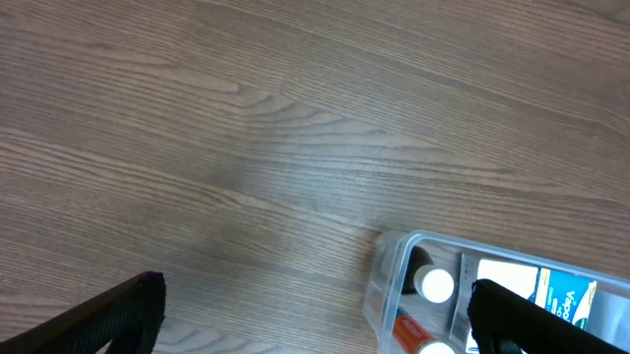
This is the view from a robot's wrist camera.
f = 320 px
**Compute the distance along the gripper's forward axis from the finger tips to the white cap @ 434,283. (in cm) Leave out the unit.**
14.0

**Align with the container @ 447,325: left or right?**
right

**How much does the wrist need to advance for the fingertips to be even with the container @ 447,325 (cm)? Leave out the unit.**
21.0

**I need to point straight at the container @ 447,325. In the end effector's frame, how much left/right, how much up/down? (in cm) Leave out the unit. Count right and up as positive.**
+16.7, -27.6

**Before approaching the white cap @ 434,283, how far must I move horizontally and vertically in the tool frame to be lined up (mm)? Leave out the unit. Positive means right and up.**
+104, -135

